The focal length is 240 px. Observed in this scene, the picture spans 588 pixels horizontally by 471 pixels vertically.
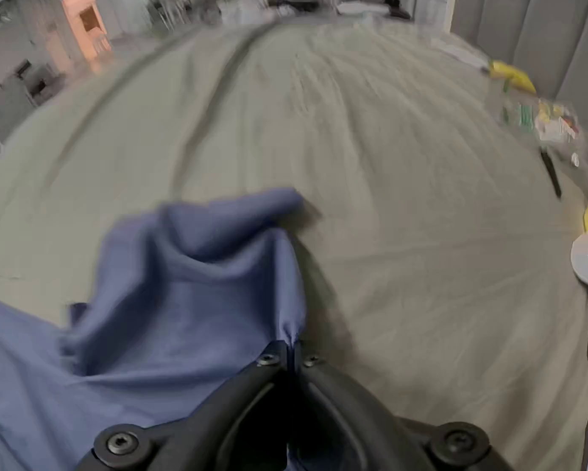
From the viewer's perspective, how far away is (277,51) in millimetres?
331

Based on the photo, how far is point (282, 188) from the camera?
0.550ft

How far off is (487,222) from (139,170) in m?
0.32

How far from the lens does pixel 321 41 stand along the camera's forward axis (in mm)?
358

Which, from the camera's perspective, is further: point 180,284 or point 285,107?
point 285,107

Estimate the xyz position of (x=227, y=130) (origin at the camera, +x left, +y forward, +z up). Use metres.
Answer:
(0.066, 0.220, 0.105)

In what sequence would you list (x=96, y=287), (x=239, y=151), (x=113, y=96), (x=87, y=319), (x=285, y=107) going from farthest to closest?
(x=113, y=96) → (x=285, y=107) → (x=239, y=151) → (x=96, y=287) → (x=87, y=319)

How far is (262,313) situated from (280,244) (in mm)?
43

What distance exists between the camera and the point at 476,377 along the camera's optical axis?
10.4 cm

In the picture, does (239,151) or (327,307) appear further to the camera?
(239,151)

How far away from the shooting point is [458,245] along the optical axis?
14.9 cm

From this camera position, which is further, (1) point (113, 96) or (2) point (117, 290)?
(1) point (113, 96)

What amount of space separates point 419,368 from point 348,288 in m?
0.07

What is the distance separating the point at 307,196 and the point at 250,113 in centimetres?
13.1

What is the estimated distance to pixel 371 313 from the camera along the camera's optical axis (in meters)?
0.13

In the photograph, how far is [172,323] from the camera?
0.13 m

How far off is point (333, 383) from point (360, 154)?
0.18 metres

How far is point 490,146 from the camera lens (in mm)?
202

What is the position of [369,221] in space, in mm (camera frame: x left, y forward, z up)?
(-52, 162, 10)

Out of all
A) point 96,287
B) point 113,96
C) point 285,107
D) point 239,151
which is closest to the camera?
point 96,287

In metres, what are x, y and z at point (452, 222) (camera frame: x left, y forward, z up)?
(-0.120, 0.158, 0.010)

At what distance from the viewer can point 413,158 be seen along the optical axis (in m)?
0.19

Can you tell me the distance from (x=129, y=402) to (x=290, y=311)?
12.2cm
